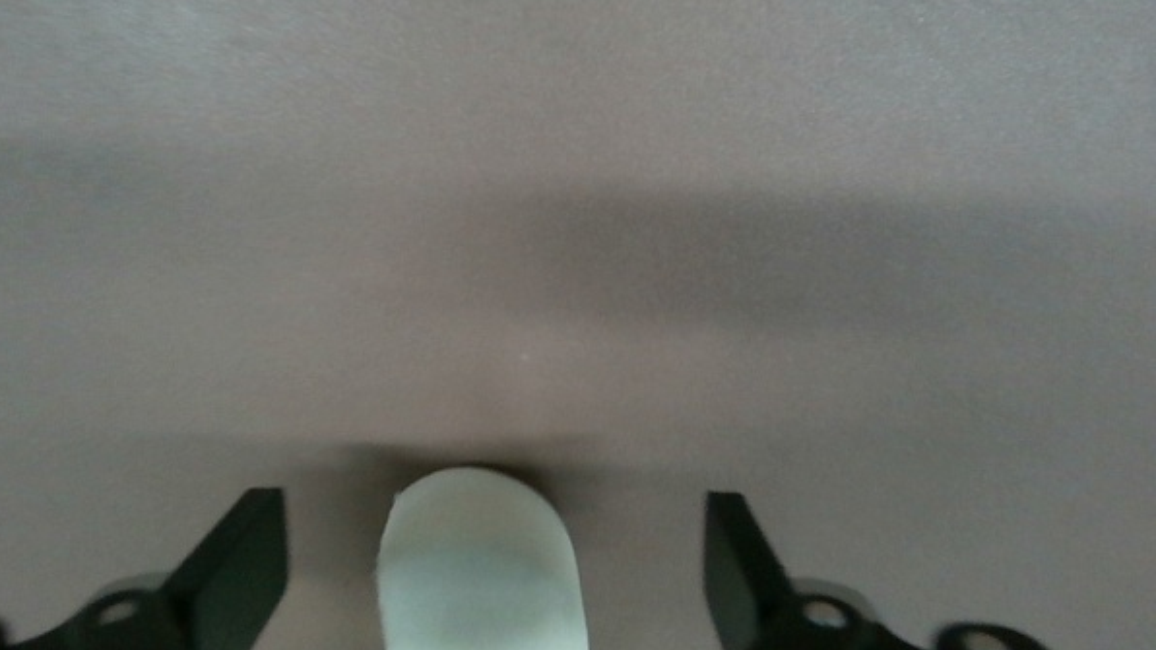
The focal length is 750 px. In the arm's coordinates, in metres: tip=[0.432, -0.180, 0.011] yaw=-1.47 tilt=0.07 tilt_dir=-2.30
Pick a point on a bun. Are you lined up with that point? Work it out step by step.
Bun: pixel (481, 586)
Where the gripper would land: (494, 535)
Offset right in the picture ≈ -0.003 m
Offset up in the picture ≈ -0.008 m
Picture right, in the arm's axes = (cos(yaw), sin(yaw)) = (cos(-1.47), sin(-1.47)) = (0.101, -0.995)
Picture up, in the arm's axes = (-sin(yaw), cos(yaw)) = (0.995, 0.101)
Move = offset right × picture right + offset up × picture up = -0.003 × (0.101, -0.995) + (-0.008) × (0.995, 0.101) = (-0.008, 0.002) m
New position = tip + move = (0.432, -0.180) + (-0.008, 0.002) = (0.424, -0.178) m
Distance to move = √((-0.008)² + 0.002²) = 0.008 m
Lined up (within 0.02 m)? 0.008 < 0.02, so yes
